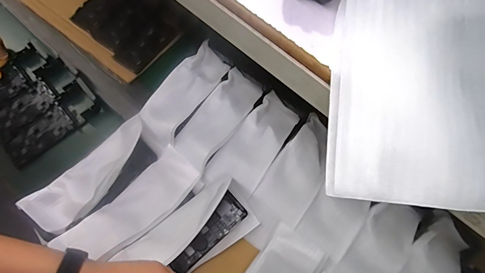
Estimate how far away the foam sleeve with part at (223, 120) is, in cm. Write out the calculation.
Edge pixels: (248, 79), (185, 159)
Real size ~ 18.6 cm
Apparent size = sqrt((248 - 185)**2 + (159 - 79)**2) = 102 px
Focal length ~ 340 px
Distance = focal length * real size / apparent size = 340 * 18.6 / 102 = 62.0 cm
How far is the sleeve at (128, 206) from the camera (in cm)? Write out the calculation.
Edge pixels: (62, 249), (180, 154)
Real size ~ 25.0 cm
Apparent size = sqrt((180 - 62)**2 + (249 - 154)**2) = 151 px
Distance = focal length * real size / apparent size = 340 * 25.0 / 151 = 56.3 cm
